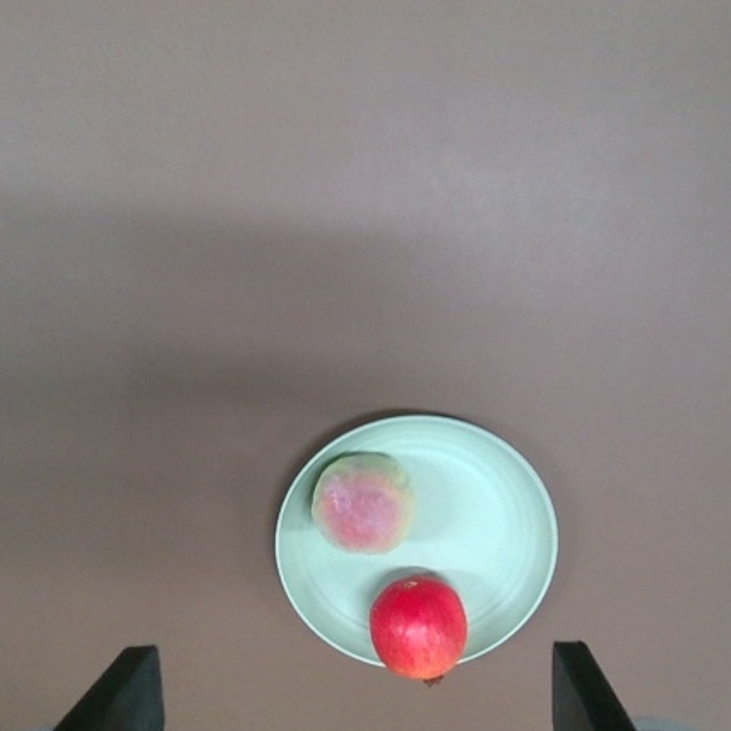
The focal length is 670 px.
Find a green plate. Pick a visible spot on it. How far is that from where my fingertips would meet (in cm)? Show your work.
Where the fingertips would meet: pixel (357, 654), depth ≈ 16.4 cm
Green plate: pixel (483, 534), depth ≈ 54.9 cm
Ahead = object depth − fingertip depth = 54.9 − 16.4 = 38.5 cm
Right of the fingertips ≈ 7.9 cm
Down from the fingertips ≈ 4.1 cm
Straight-line distance = √(ahead² + right² + down²) = √(38.5² + 7.9² + 4.1²) = 39.5 cm
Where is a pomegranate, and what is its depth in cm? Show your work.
Pixel: (418, 617)
Edges: (402, 676), (435, 577)
Apparent size = √((435 − 402)² + (676 − 577)²) = 104 px
True size ≈ 8.0 cm
Depth = focal length × true size / apparent size = 670 × 8.0 / 104 = 51.5 cm
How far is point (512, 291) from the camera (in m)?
0.500
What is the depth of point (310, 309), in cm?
50.4
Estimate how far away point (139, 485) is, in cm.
54.3
